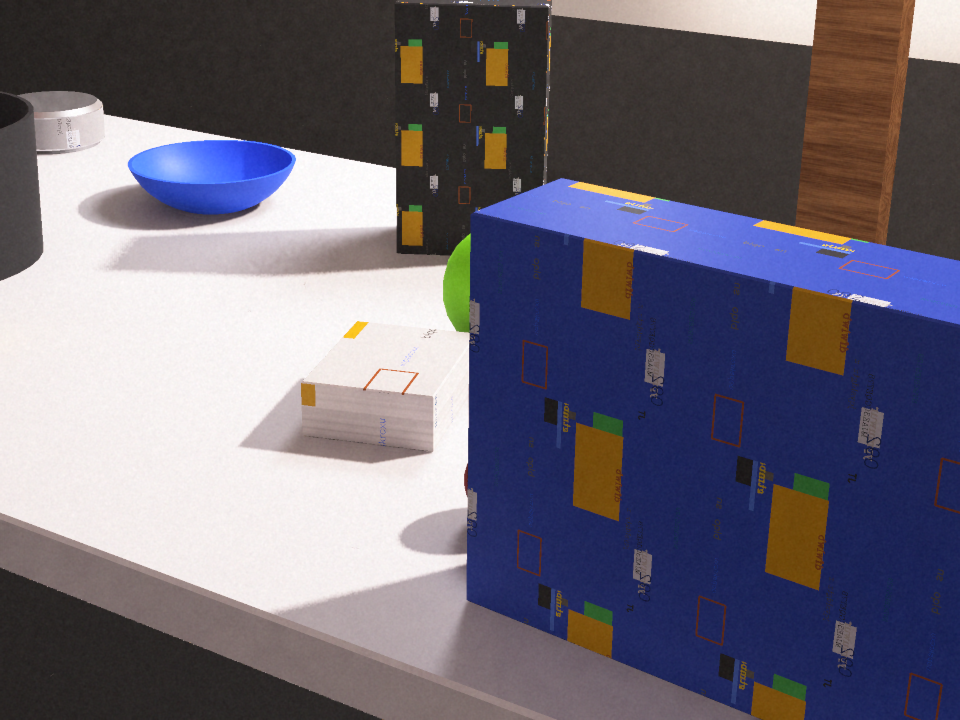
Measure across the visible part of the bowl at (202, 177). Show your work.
Real span ~ 10.7 cm
Edge pixels: (134, 177), (287, 177)
Span in the image = 287 - 134 = 153 px
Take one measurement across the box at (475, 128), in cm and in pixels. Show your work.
Real span ~ 9.8 cm
Edge pixels: (396, 128), (547, 128)
Span in the image = 547 - 396 = 151 px
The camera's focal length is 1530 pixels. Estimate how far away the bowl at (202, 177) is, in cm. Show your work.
Distance = focal length * real span / span in the image = 1530 * 10.7 / 153 = 107.0 cm
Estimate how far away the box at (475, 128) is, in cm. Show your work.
Distance = focal length * real span / span in the image = 1530 * 9.8 / 151 = 99.3 cm
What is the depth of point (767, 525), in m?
0.522
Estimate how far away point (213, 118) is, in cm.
417.3
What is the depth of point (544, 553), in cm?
58.8
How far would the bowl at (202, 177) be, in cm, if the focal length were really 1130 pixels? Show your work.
Distance = focal length * real span / span in the image = 1130 * 10.7 / 153 = 79.0 cm
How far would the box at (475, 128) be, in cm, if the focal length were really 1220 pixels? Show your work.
Distance = focal length * real span / span in the image = 1220 * 9.8 / 151 = 79.2 cm
